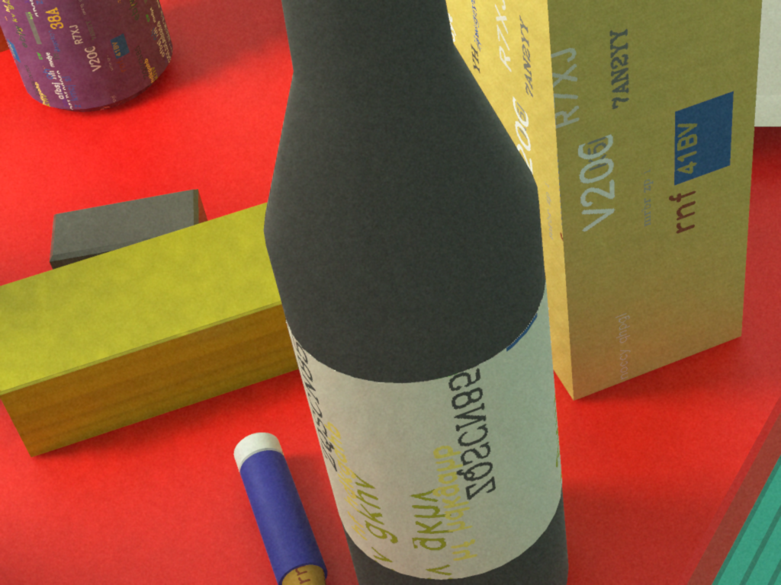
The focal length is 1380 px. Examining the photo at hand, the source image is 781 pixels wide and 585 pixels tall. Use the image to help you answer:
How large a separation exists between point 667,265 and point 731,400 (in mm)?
51

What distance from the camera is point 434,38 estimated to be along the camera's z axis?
25.7 centimetres

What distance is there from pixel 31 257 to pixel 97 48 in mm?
93

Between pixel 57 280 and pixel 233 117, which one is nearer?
pixel 57 280

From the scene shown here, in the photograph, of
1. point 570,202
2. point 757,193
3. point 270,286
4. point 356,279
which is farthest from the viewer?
point 757,193

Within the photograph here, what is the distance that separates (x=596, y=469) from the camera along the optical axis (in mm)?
413

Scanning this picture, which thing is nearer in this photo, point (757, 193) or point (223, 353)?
point (223, 353)

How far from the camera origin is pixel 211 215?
20.48 inches

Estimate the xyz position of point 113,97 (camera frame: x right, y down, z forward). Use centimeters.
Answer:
(-11.4, -8.1, 56.9)

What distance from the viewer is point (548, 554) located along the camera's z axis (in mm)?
361

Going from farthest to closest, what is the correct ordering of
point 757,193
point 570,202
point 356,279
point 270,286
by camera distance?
point 757,193, point 270,286, point 570,202, point 356,279

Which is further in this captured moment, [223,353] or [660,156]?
[223,353]

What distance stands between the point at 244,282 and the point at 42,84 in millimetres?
176

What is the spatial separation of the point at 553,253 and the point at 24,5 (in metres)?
0.256

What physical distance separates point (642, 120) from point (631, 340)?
0.274 ft

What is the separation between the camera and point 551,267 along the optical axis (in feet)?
1.327

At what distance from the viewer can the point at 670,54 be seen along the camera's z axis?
1.160 ft

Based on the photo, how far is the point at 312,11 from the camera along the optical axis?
24.8 centimetres

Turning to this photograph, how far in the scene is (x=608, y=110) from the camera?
1.176 ft

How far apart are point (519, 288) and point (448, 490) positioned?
0.188 ft

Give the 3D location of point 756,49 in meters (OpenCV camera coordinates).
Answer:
(0.096, -0.064, 0.363)

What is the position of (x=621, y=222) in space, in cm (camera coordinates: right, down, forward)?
(6.5, -2.0, 38.8)

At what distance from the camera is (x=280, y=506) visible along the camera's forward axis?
15.79 inches
